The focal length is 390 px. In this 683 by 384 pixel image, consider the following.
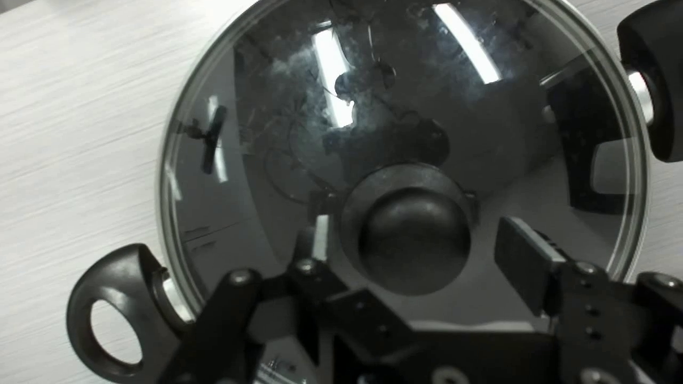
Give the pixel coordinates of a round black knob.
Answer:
(415,242)

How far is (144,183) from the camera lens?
0.315m

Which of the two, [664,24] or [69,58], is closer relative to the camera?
[664,24]

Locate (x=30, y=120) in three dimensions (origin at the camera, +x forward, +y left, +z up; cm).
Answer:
(30.4, 24.3, 5.7)

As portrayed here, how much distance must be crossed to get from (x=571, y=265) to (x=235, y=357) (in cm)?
10.4

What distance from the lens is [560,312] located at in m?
0.094

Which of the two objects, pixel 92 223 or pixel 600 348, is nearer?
pixel 600 348

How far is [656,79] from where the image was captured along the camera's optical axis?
7.62 inches

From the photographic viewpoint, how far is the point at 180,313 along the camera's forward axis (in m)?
0.217

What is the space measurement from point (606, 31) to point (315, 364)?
0.315 meters

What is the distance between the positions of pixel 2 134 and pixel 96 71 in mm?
93

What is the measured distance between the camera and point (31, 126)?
305 millimetres

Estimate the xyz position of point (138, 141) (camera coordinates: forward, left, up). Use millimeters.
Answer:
(307, 161, 41)

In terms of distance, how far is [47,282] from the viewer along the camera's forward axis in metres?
0.335

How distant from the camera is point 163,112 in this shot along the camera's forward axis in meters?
0.302

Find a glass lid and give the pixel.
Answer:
[480, 133]

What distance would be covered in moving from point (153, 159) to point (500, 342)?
0.294m

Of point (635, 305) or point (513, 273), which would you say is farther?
point (513, 273)

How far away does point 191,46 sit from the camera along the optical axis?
11.48 inches
